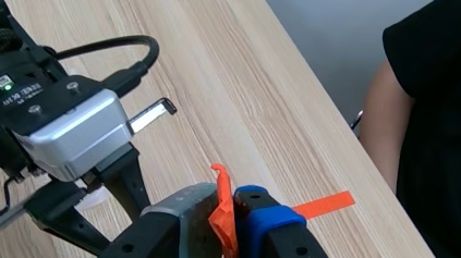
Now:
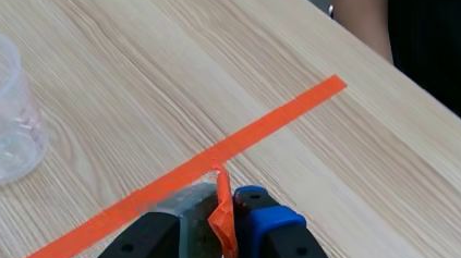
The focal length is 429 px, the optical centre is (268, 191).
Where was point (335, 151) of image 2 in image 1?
[330, 255]
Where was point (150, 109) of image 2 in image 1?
[199, 177]
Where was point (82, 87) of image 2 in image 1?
[150, 142]
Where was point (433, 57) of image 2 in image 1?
[428, 189]
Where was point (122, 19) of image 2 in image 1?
[195, 92]
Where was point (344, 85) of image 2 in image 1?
[353, 202]
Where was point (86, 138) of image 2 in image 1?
hidden
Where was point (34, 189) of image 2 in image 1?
[94, 218]
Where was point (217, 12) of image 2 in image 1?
[270, 109]
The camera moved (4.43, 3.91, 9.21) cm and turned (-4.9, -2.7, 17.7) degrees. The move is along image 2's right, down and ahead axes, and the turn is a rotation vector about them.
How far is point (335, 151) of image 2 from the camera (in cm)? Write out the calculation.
Match in image 1: (330, 255)
Lens distortion: small
With the camera's turn undone = (330, 255) rotated by (4.9, 2.7, -17.7) degrees = (361, 194)
Disparity in y = 194 - 151 = 43 px
Pixels from centre = 194 - 191 = 3 px
Depth = (focal length * move down - pixels from centre * move ahead) / disparity = (429 * 3.91 - 3 * 9.21) / 43 = (1677.39 - 27.63) / 43 = 1649.76 / 43 = 38.4 cm
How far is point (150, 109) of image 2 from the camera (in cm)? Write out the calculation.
Match in image 1: (199, 177)
Lens distortion: small
With the camera's turn undone = (199, 177) rotated by (4.9, 2.7, -17.7) degrees = (212, 159)
Disparity in x = 212 - 150 = 62 px
Pixels from centre = 212 - 268 = -56 px
Depth = (focal length * move right - pixels from centre * move ahead) / disparity = (429 * 4.43 - (-56) * 9.21) / 62 = (1900.47 - (-515.76)) / 62 = 2416.23 / 62 = 39.0 cm
